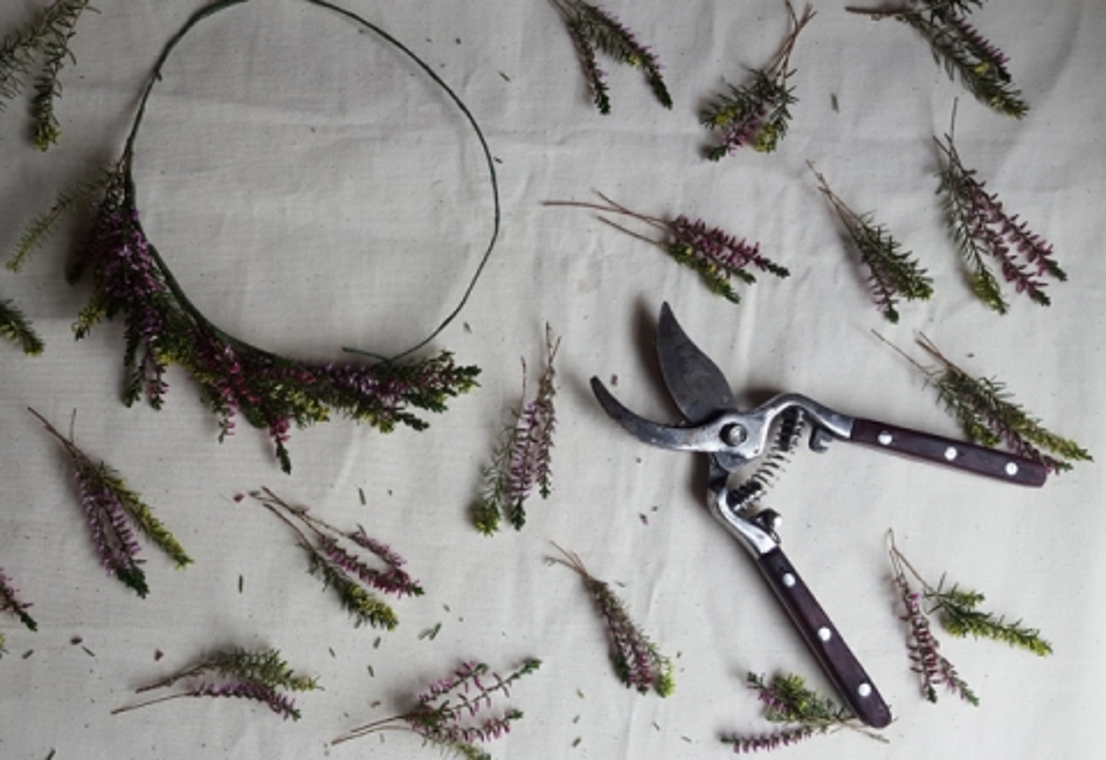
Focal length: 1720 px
What distance is there between the heather stem bundle located at [694, 247] and the shear spring located at [770, 461], in metres? Format: JSON

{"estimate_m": 0.11}

How far is the heather stem bundle located at [694, 247] from where the picture was taken, in metres? Format: JSON

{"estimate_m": 0.81}

i need the depth for the pruning shears
[metres] Format: JSON

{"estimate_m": 0.81}

For this image, determine the depth of the green heather foliage located at [881, 259]. [metres] Format: JSON

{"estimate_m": 0.81}

If you stretched a string from pixel [607, 72] straight to the pruning shears located at [768, 457], how long would it be, in metres? Format: JSON

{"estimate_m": 0.20}

Straight-line distance, the red-brown handle located at [950, 452] to pixel [726, 424], in metres? Format: JSON

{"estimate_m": 0.10}

